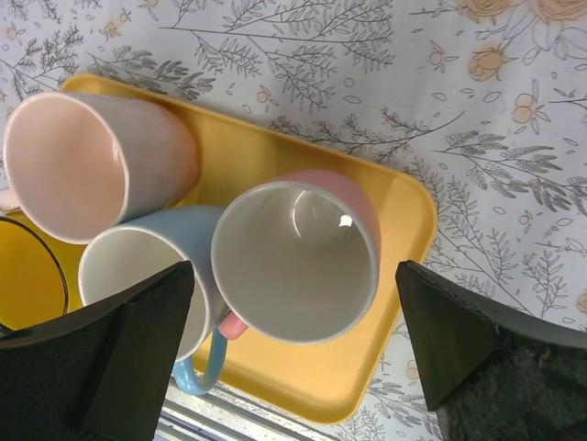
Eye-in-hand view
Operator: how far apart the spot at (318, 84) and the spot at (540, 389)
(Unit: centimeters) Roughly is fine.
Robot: 22 cm.
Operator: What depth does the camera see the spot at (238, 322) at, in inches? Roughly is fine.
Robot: 8 in.
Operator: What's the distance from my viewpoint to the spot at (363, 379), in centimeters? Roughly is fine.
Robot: 29 cm.
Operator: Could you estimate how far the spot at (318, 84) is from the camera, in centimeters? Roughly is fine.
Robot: 24 cm.
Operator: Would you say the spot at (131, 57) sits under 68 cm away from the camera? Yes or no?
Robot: Yes.
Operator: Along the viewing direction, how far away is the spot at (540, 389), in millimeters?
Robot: 62 mm.
